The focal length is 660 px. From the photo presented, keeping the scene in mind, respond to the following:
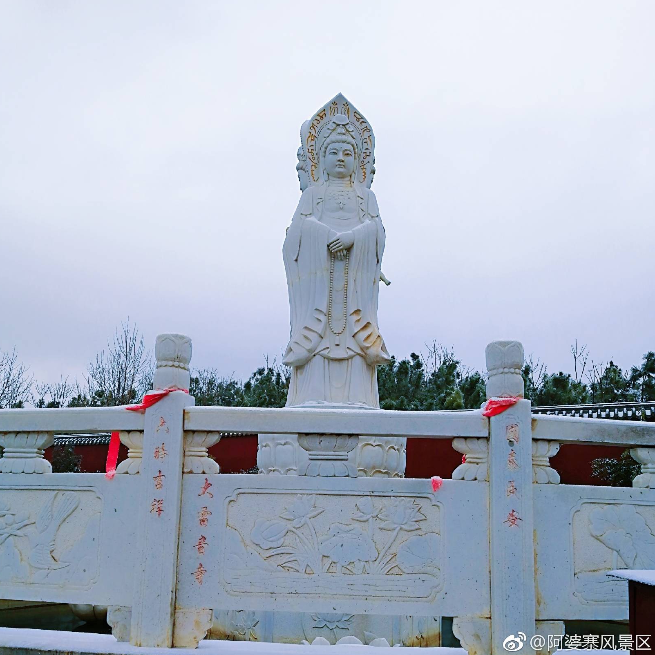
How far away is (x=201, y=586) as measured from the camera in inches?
128

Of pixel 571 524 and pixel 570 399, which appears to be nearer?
pixel 571 524

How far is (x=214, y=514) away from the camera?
131 inches

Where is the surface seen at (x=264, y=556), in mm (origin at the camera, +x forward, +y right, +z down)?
(3266, -310, 1127)

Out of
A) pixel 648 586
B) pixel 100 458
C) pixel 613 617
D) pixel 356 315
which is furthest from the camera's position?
pixel 100 458

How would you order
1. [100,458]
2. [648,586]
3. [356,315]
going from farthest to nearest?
[100,458] → [356,315] → [648,586]

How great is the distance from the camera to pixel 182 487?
11.0ft

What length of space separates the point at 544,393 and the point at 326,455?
1047cm

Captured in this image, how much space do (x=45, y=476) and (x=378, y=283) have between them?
3006 millimetres

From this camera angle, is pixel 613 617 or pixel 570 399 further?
pixel 570 399

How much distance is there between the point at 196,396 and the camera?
64.2 ft

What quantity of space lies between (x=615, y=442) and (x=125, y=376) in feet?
61.0

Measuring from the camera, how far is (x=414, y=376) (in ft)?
44.3

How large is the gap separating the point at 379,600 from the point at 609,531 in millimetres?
1213

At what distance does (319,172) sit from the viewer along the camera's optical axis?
572 cm

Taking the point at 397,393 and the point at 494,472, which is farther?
the point at 397,393

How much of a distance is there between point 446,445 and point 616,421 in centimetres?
626

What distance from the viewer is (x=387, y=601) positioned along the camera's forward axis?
3.18 metres

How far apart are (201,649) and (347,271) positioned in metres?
2.99

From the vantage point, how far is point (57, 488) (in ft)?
11.3

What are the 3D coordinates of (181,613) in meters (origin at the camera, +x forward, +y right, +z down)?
(3.21, -0.71, 1.38)

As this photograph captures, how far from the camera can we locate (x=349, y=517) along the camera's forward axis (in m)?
3.28

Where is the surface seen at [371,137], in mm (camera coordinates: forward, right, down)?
(5764, 380, -1651)
